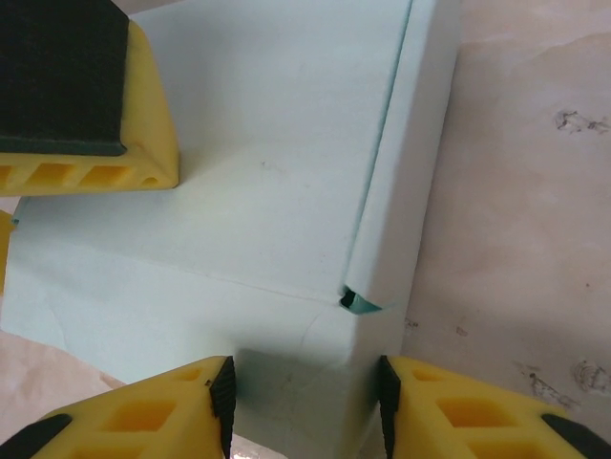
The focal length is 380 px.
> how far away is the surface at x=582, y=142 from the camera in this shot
0.106 metres
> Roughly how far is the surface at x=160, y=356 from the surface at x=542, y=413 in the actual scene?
0.095 metres
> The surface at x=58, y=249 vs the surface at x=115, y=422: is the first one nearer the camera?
No
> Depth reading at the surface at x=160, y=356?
0.109 metres
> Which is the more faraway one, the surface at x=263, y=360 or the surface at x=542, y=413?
The surface at x=263, y=360
